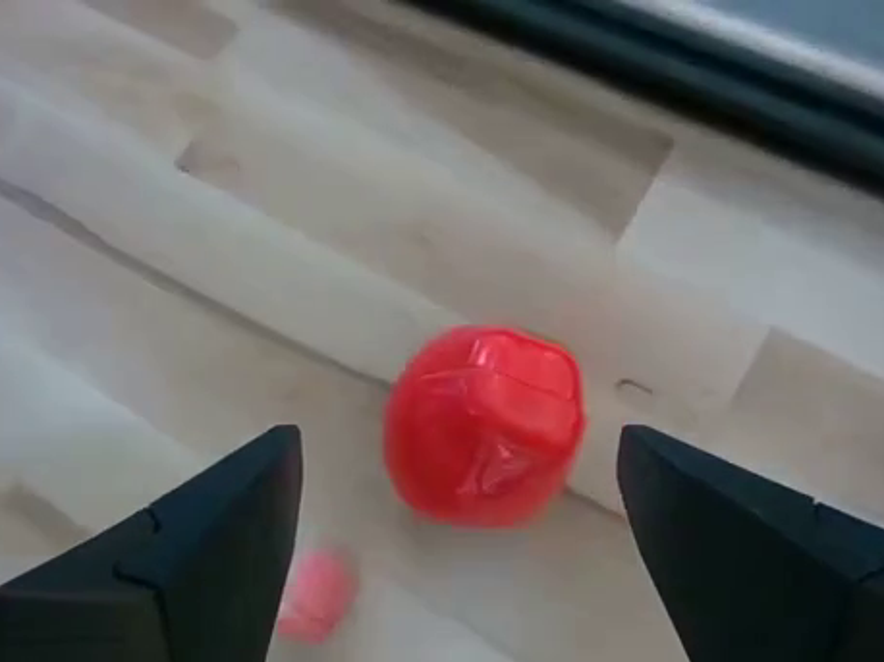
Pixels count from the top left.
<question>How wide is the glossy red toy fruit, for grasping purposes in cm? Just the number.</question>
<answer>5.3</answer>
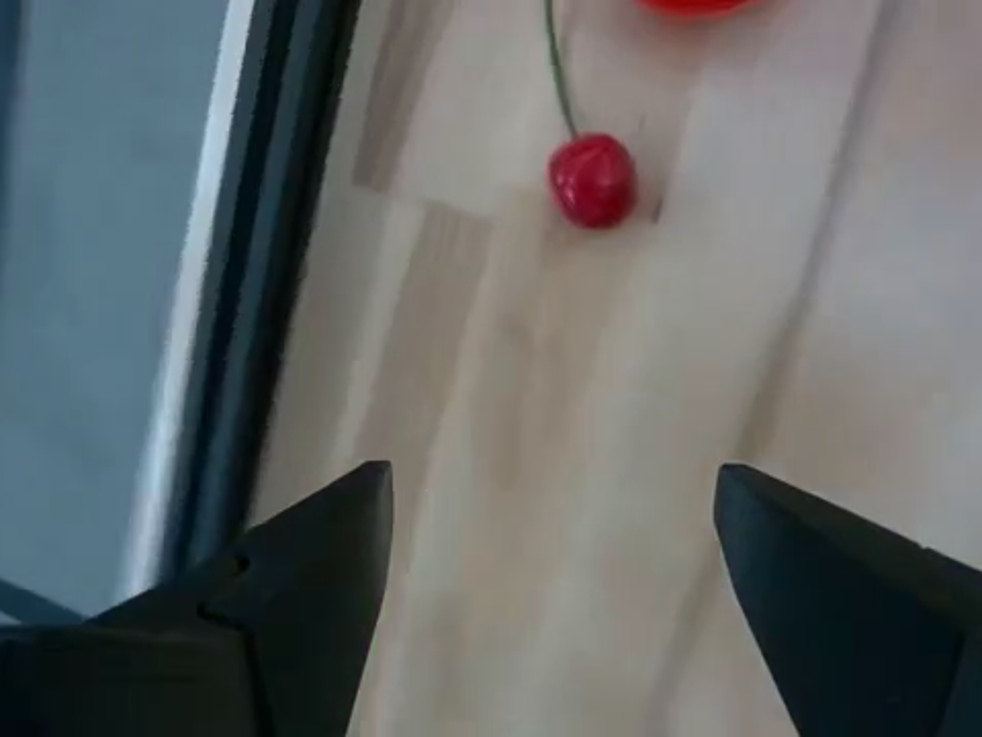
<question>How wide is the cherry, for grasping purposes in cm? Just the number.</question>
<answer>2.1</answer>
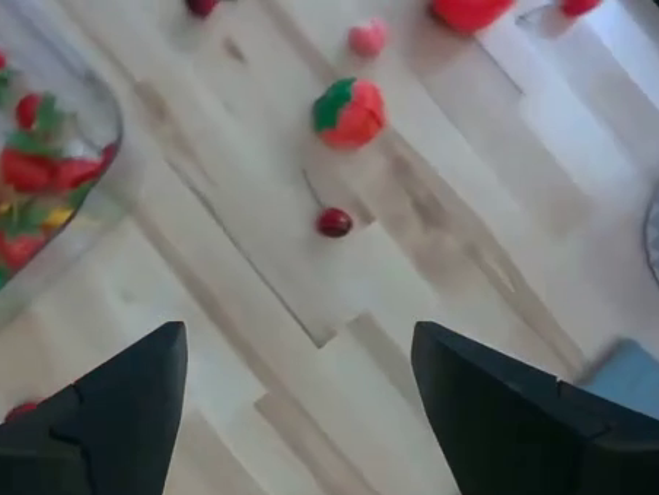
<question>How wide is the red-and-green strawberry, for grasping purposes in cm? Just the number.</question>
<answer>4.6</answer>
